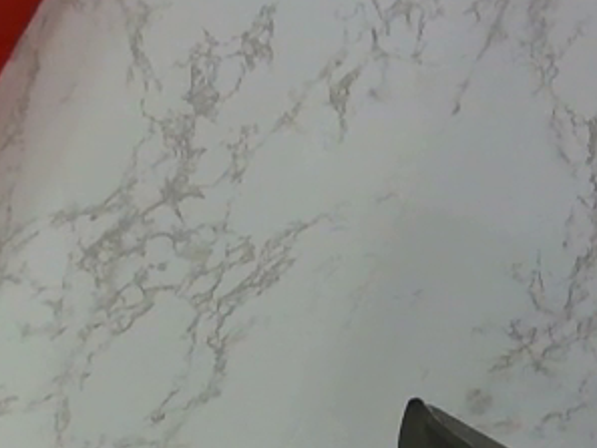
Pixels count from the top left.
Query: Estimate the real-world distance between the point at (388, 213) and the point at (362, 135). Answer in inches.
Result: 2 in
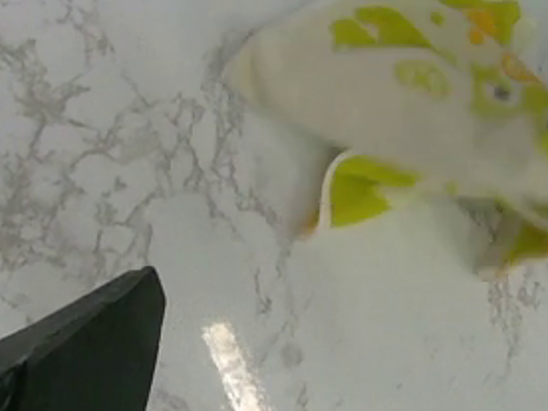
Query: Estimate the real-world distance between the point at (513, 257) and the point at (122, 404). Answer in inches.
Result: 15 in
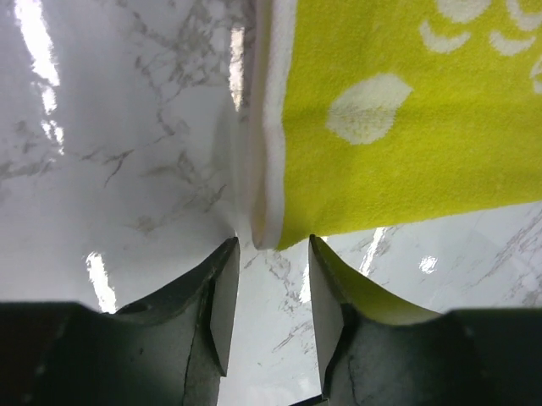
Query: Estimate the real-world distance between the point at (229, 153) and the point at (487, 178). Answer in inches.
Result: 5 in
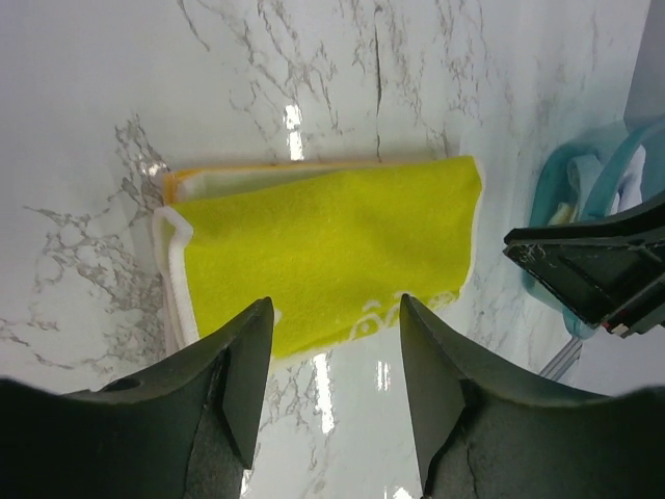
Query: Estimate the real-world distance between the point at (114, 208) and the point at (551, 261). Answer in inches.
Result: 11 in
